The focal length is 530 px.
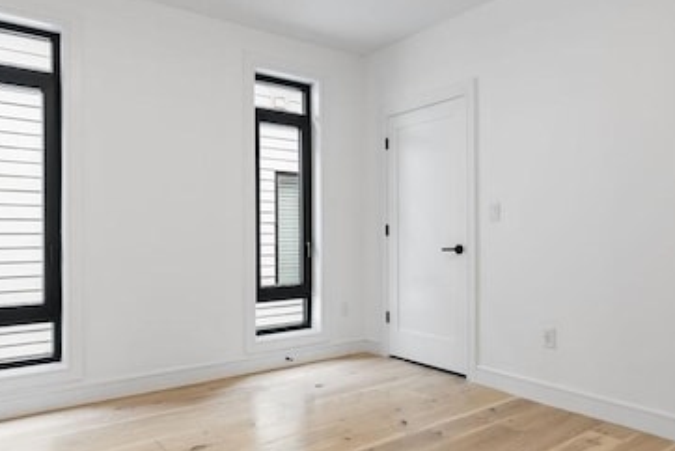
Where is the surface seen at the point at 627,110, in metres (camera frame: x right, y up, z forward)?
(1.59, 0.62, 2.79)

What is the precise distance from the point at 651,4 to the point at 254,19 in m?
2.61

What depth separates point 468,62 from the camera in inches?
147

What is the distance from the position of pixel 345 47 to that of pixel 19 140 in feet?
8.29

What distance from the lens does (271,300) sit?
4365 mm

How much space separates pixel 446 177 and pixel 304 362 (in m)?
1.85

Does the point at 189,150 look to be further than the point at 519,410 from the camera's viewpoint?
Yes

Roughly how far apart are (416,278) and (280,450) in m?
2.01

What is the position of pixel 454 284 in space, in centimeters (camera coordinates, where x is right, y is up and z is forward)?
(88, -44, 387)

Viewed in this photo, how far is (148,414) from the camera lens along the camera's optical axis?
314 centimetres

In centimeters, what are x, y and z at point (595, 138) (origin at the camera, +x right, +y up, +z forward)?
(149, 50, 294)

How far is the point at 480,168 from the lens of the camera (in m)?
3.64

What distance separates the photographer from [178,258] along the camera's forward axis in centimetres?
377

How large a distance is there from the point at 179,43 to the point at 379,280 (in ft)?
7.90

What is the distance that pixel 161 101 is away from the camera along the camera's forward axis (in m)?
3.72

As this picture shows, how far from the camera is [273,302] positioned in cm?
440

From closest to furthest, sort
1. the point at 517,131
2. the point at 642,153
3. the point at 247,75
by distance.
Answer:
the point at 642,153
the point at 517,131
the point at 247,75

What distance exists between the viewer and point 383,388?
3548 mm

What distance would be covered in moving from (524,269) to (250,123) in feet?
7.43

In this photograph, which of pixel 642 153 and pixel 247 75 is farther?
pixel 247 75

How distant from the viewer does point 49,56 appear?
3.47 m

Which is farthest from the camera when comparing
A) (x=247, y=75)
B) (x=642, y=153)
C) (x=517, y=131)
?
(x=247, y=75)

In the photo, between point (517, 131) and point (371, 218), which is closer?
point (517, 131)
